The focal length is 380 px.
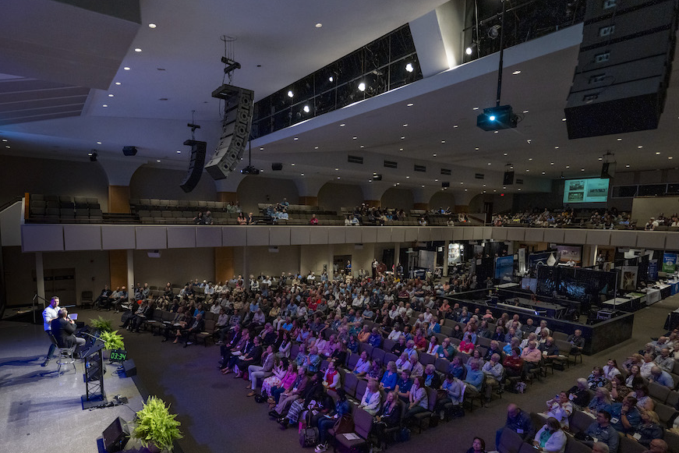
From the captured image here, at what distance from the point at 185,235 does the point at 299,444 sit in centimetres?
1171

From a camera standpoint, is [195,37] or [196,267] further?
[196,267]

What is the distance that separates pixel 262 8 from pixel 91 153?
1200cm

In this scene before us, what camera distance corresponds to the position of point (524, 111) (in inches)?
427

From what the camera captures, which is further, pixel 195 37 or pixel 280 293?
pixel 280 293

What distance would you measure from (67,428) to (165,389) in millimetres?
2296

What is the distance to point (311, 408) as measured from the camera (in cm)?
624

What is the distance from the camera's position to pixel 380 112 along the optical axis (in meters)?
10.4

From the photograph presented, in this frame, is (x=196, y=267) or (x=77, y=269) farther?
(x=196, y=267)

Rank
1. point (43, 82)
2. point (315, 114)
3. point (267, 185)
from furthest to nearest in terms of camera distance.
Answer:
point (267, 185) > point (315, 114) > point (43, 82)

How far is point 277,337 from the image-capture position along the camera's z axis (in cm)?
951

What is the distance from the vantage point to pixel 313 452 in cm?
569

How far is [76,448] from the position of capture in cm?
484

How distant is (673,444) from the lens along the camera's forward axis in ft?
18.2

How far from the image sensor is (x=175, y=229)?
15.2m

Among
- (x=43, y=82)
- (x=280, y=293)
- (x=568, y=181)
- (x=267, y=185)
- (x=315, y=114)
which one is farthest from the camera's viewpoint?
(x=568, y=181)

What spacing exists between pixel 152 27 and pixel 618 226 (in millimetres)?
23534

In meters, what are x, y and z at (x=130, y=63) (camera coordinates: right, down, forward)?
(-4.76, -3.65, 8.39)

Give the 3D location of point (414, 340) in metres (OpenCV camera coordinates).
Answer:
(1.74, 2.78, 9.28)

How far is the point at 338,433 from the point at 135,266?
15.5 metres

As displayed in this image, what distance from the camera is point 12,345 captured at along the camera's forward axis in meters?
8.91

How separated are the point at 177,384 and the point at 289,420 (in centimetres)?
305

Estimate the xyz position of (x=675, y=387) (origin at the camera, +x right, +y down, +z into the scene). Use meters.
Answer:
(6.36, 3.15, 7.97)
